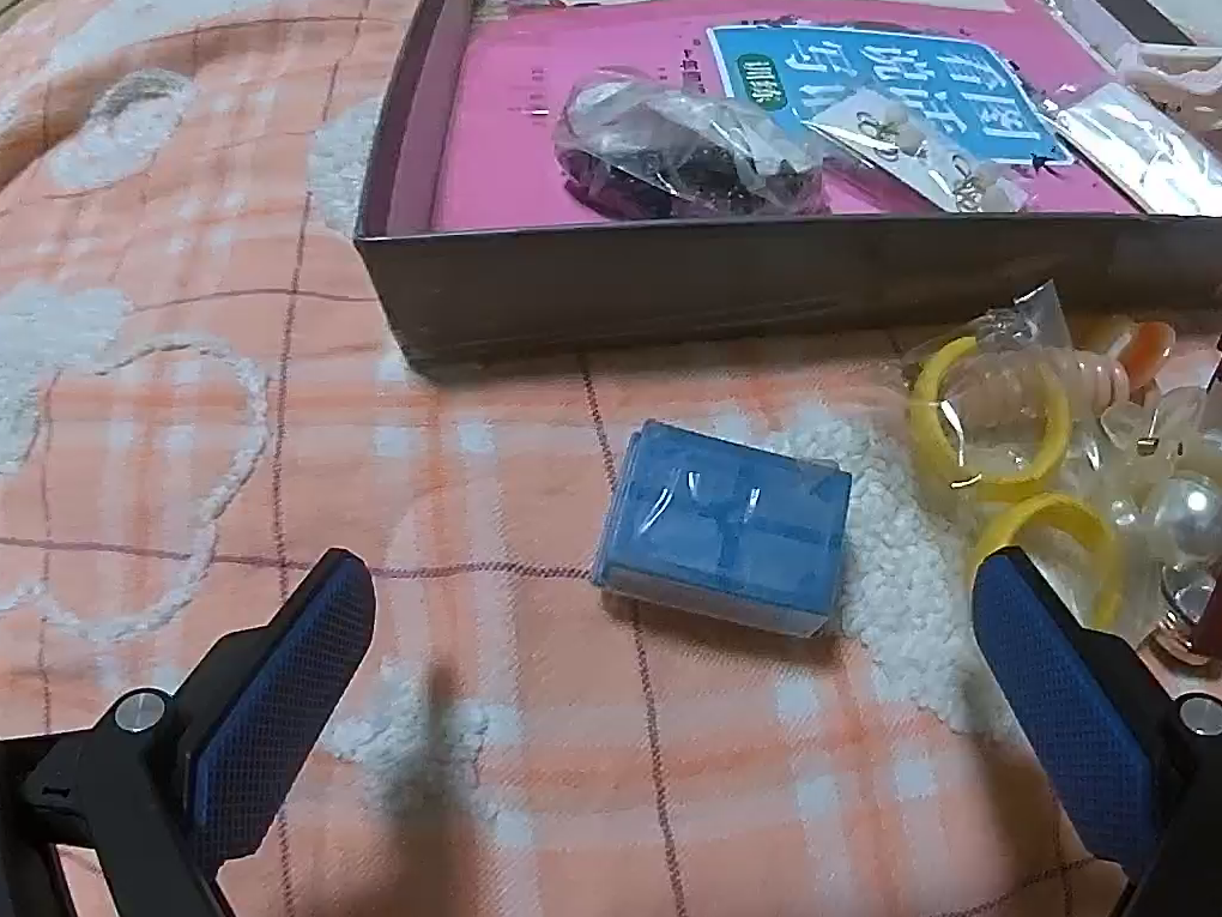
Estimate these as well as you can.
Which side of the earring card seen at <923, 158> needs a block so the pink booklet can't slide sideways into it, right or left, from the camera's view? Left.
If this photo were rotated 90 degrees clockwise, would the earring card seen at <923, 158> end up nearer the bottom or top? Bottom.
